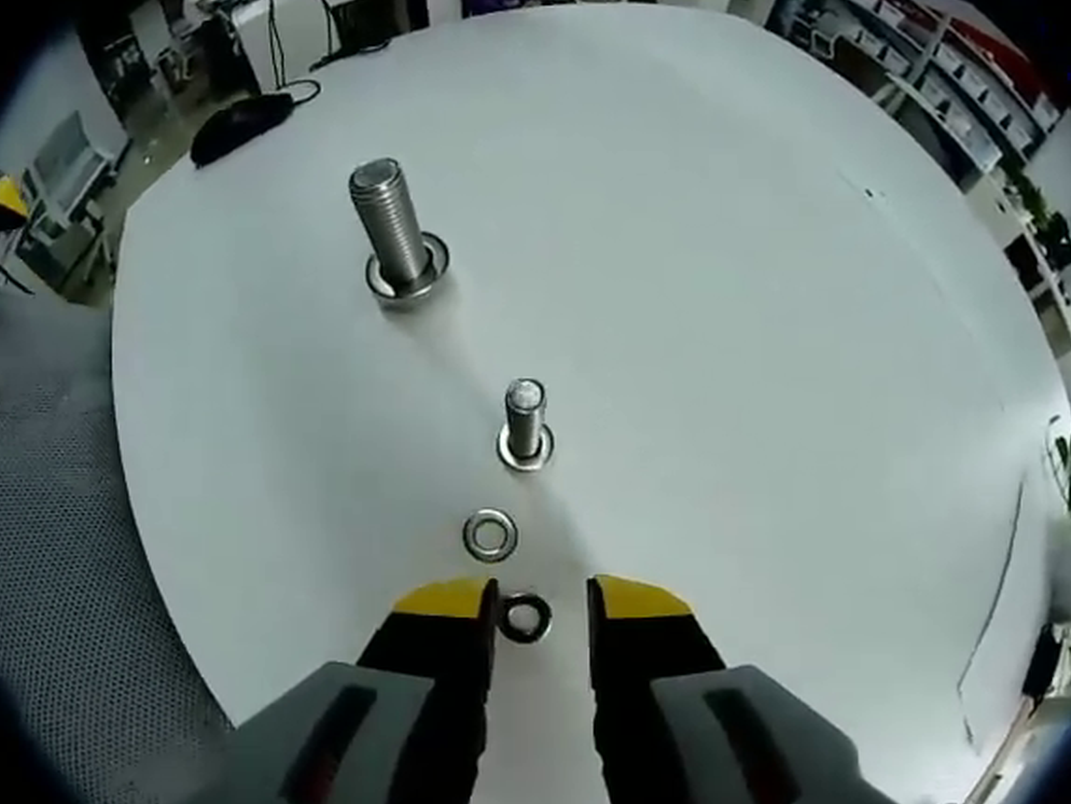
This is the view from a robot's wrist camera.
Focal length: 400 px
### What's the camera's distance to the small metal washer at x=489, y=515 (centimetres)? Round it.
14 centimetres from the camera.

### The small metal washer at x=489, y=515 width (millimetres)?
Roughly 19 millimetres.

